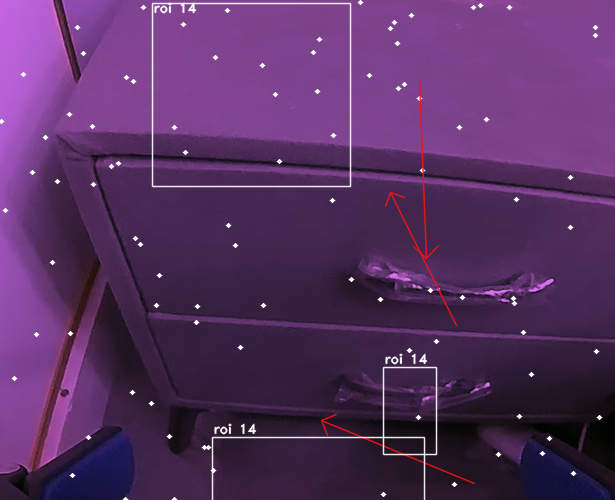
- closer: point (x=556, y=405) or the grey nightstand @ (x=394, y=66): The grey nightstand @ (x=394, y=66)
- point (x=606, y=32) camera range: 448mm
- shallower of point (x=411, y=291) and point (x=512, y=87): Point (x=512, y=87)
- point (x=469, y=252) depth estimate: 415mm
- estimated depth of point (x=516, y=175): 348mm
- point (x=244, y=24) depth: 415mm
